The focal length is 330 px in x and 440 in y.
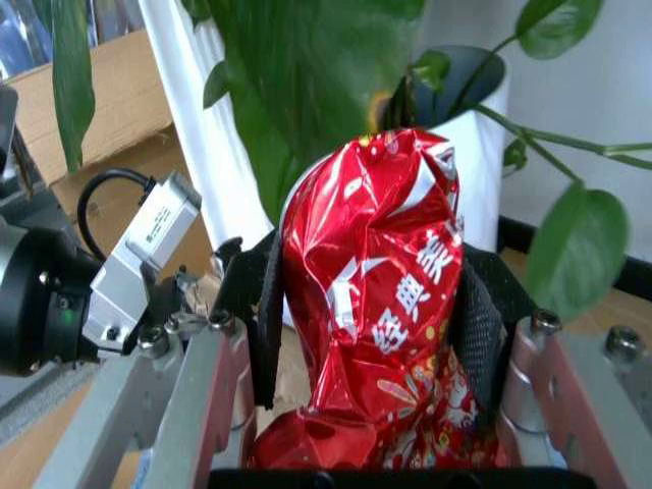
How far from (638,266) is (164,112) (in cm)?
103.2

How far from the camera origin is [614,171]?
593 millimetres

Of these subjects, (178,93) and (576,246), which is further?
(178,93)

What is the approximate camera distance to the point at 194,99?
2.325 feet

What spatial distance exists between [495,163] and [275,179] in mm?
282

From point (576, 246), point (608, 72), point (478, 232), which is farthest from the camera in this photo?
point (608, 72)

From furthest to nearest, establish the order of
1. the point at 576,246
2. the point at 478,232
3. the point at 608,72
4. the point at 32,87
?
the point at 32,87 → the point at 608,72 → the point at 478,232 → the point at 576,246

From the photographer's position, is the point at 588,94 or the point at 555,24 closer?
the point at 555,24

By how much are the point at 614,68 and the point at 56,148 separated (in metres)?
1.086

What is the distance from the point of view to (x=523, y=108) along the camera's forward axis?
0.668m

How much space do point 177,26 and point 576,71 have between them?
2.503 feet

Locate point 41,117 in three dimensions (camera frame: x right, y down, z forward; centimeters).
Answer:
(-59.6, -20.4, 68.2)

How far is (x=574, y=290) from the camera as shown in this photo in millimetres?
241

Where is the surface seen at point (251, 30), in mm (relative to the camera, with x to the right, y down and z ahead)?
(-57, -130, 260)

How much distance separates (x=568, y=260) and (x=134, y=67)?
868mm

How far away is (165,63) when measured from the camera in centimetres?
66.0

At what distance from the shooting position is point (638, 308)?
2.010 ft

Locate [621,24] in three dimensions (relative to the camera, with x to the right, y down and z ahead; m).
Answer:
(0.486, -0.269, 0.522)

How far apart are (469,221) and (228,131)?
1.696ft

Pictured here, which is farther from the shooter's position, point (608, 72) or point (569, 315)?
point (608, 72)

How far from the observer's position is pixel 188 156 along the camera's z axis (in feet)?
2.387

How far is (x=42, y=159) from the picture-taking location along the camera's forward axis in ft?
2.245

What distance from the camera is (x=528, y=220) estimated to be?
2.424 ft
